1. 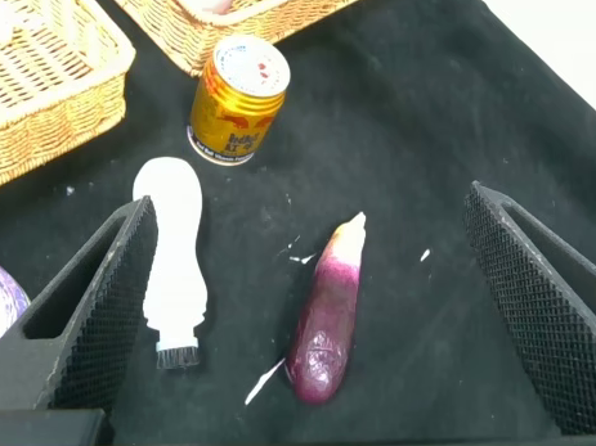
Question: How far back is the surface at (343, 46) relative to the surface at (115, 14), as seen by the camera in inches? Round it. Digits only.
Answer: 4

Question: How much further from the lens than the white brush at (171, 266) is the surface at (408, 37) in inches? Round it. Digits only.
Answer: 11

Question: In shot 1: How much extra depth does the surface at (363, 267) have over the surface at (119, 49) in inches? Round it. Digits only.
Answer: 3

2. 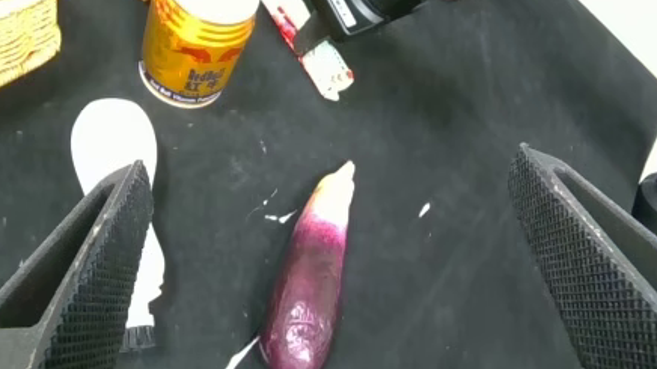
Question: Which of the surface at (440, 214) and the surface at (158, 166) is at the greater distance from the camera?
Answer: surface at (440, 214)

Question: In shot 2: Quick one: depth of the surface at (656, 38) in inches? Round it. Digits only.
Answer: 29

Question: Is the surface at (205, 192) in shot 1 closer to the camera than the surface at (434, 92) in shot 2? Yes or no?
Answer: yes

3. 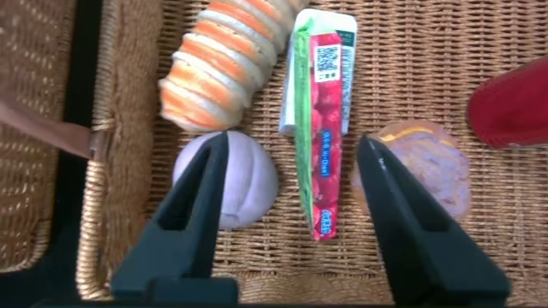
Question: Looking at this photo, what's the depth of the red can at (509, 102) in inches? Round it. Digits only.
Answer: 7

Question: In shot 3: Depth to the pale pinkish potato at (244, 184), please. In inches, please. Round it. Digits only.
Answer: 7

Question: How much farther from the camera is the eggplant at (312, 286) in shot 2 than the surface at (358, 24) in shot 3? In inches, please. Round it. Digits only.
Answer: 2

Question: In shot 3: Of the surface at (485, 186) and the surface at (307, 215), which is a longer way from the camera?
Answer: surface at (485, 186)

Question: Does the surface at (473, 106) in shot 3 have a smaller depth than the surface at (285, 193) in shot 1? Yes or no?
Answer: yes

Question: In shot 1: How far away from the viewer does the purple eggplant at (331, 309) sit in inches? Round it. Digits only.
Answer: 12

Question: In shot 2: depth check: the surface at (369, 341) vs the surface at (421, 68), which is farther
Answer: surface at (421, 68)

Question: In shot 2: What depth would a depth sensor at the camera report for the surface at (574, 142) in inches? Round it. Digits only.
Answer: 22

